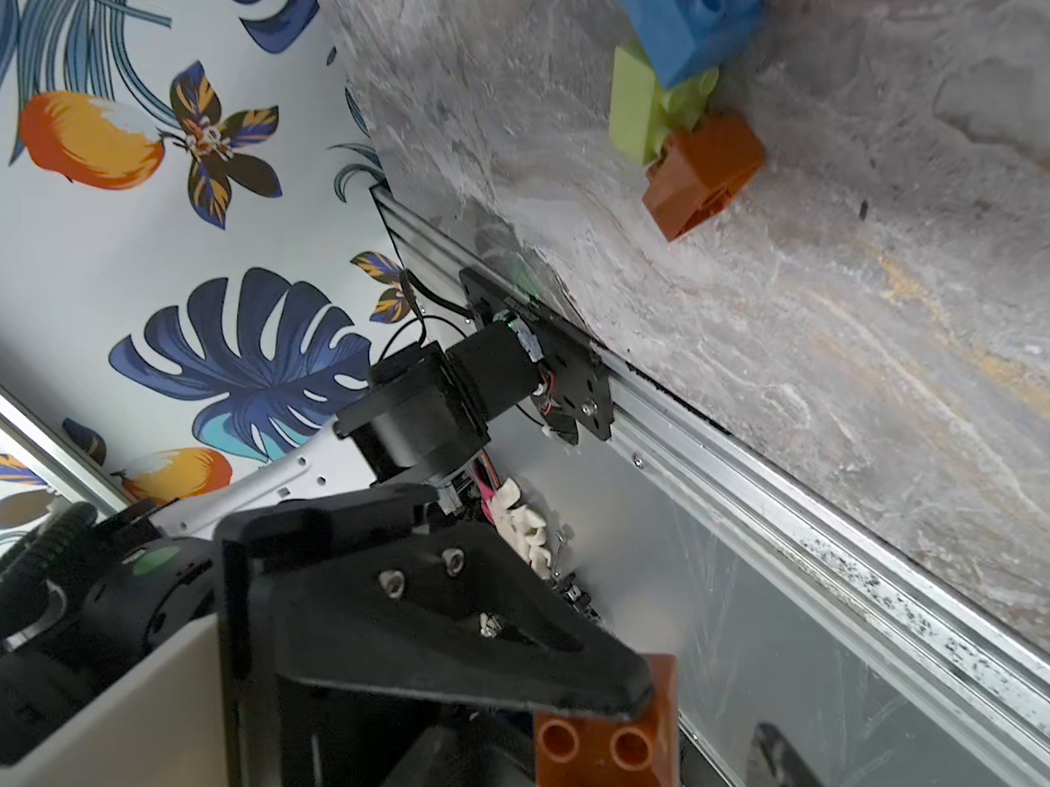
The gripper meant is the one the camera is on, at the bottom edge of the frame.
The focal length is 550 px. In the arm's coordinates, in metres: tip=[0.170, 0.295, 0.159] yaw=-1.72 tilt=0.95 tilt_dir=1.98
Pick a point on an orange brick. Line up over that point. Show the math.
Orange brick: at (607, 770)
Spot straight below the gripper: (1029, 338)
Offset right in the picture ≈ -0.001 m
Offset up in the picture ≈ -0.020 m
Picture right, in the arm's axes = (cos(yaw), sin(yaw)) = (cos(-1.72), sin(-1.72)) = (-0.149, -0.989)
Picture up, in the arm's axes = (-sin(yaw), cos(yaw)) = (0.989, -0.149)
Move = offset right × picture right + offset up × picture up = -0.001 × (-0.149, -0.989) + (-0.020) × (0.989, -0.149) = (-0.020, 0.004) m
Target = tip + move = (0.170, 0.295) + (-0.020, 0.004) = (0.150, 0.299) m
Distance to move = √((-0.020)² + 0.004²) = 0.02040 m
Lined up before the move (within 0.02 m)? 0.02040 ≥ 0.02, so no
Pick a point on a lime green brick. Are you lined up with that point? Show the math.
Lime green brick: at (652, 110)
Spot straight below the gripper: (1029, 338)
Offset right in the picture ≈ -0.126 m
Offset up in the picture ≈ 0.025 m
Picture right, in the arm's axes = (cos(yaw), sin(yaw)) = (cos(-1.72), sin(-1.72)) = (-0.149, -0.989)
Picture up, in the arm's axes = (-sin(yaw), cos(yaw)) = (0.989, -0.149)
Move = offset right × picture right + offset up × picture up = -0.126 × (-0.149, -0.989) + 0.025 × (0.989, -0.149) = (0.043, 0.121) m
Target = tip + move = (0.170, 0.295) + (0.043, 0.121) = (0.213, 0.416) m
Distance to move = √(0.043² + 0.121²) = 0.128 m
Lined up (within 0.02 m)? 0.128 ≥ 0.02, so no
